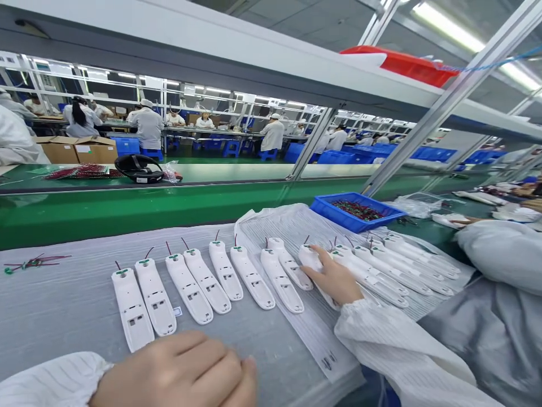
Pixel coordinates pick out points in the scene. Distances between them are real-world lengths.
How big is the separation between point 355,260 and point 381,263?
6.6 cm

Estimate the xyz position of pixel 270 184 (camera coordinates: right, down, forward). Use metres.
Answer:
(-0.013, -0.141, 1.016)

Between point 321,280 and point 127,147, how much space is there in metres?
2.85

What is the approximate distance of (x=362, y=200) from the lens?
2.750 ft

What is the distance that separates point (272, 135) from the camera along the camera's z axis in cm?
420.0

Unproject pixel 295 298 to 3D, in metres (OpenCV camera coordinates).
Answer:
(0.036, 0.220, 0.351)

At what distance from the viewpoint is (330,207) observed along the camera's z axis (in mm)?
668

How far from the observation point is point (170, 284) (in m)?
0.28

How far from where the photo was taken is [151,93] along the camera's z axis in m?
2.58

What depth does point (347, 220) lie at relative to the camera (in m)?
0.65

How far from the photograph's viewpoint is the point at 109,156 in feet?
4.00

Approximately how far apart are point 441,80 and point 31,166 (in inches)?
59.19

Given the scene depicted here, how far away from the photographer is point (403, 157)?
0.78 meters

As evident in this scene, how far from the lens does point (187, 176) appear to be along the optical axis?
4.07 metres

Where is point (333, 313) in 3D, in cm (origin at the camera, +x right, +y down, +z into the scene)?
(9.2, 24.1, 35.6)
